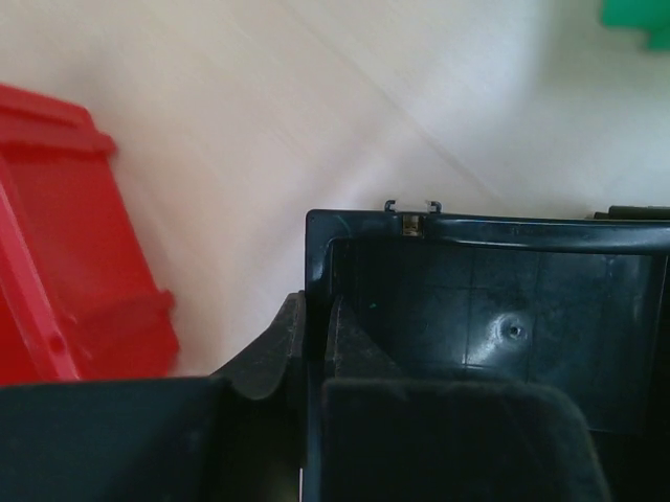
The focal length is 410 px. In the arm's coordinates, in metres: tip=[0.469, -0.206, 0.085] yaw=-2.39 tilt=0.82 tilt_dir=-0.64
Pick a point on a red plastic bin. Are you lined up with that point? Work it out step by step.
Red plastic bin: at (85, 313)
Going straight down, the gripper lands at: (350, 276)
Offset right in the picture ≈ -0.100 m
Offset up in the picture ≈ -0.008 m
Picture right, in the arm's axes = (cos(yaw), sin(yaw)) = (cos(-2.39), sin(-2.39)) = (-0.731, -0.683)
Picture up, in the arm's axes = (-sin(yaw), cos(yaw)) = (0.683, -0.731)
Move = offset right × picture right + offset up × picture up = -0.100 × (-0.731, -0.683) + (-0.008) × (0.683, -0.731) = (0.068, 0.074) m
Goal = tip + move = (0.469, -0.206) + (0.068, 0.074) = (0.537, -0.132) m
Length of the move = √(0.068² + 0.074²) = 0.100 m
Lined up (within 0.02 m)? 0.100 ≥ 0.02, so no
